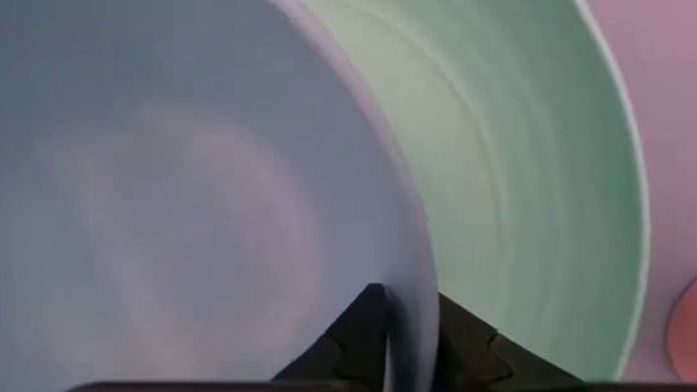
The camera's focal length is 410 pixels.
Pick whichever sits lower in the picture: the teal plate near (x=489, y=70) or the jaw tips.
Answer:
the jaw tips
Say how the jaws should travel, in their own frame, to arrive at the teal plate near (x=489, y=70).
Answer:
1.4 inches right, 2.3 inches up, 2.1 inches forward
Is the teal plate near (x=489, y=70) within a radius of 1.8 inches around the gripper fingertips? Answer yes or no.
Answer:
no
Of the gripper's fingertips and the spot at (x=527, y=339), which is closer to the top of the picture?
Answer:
the gripper's fingertips
